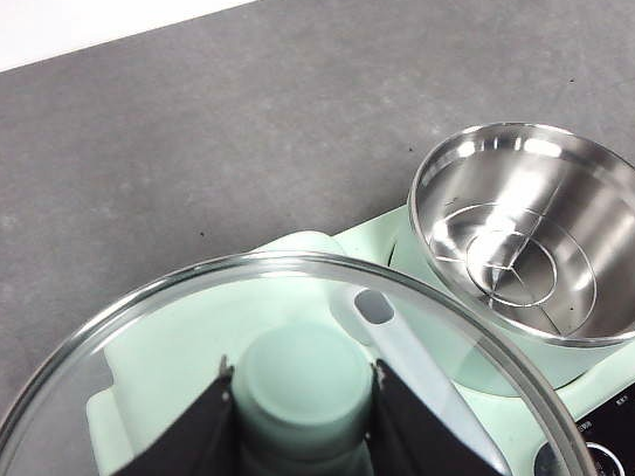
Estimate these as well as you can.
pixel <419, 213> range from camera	33.7 cm
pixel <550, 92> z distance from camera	60.2 cm
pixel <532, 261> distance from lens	37.5 cm
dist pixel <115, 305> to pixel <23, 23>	50.2 cm
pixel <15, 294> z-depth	41.3 cm
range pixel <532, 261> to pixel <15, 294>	39.0 cm
